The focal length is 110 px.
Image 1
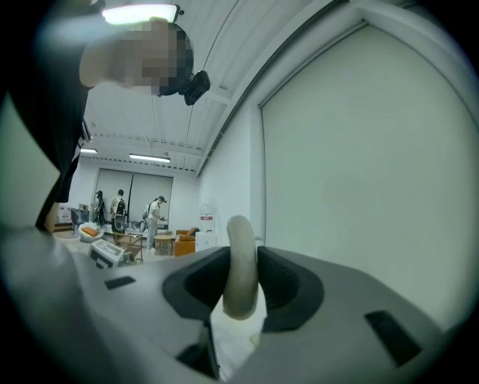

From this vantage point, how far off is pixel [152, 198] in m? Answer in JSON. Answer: {"result_m": 3.93}
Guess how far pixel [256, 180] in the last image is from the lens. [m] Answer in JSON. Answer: {"result_m": 1.07}
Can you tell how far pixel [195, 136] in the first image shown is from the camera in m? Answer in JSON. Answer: {"result_m": 2.60}
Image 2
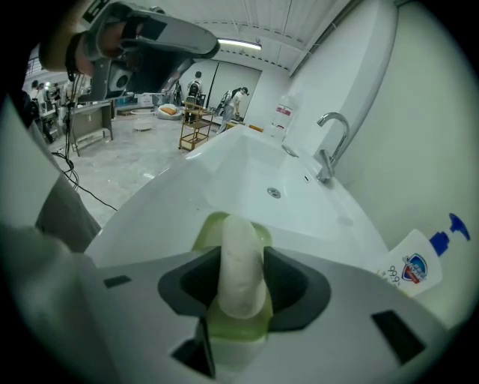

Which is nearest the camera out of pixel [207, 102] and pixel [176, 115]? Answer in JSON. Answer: {"result": "pixel [176, 115]"}
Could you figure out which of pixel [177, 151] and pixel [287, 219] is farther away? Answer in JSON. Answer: {"result": "pixel [177, 151]"}
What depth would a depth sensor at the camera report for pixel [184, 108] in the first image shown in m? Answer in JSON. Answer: {"result_m": 1.78}
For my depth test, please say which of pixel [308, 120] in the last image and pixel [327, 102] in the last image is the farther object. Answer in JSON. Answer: {"result": "pixel [308, 120] in the last image"}
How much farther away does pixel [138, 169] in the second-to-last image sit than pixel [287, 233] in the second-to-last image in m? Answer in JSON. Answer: {"result_m": 2.99}
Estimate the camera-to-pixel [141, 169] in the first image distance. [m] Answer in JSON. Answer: {"result_m": 3.84}
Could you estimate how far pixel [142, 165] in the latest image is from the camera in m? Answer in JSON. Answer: {"result_m": 1.30}
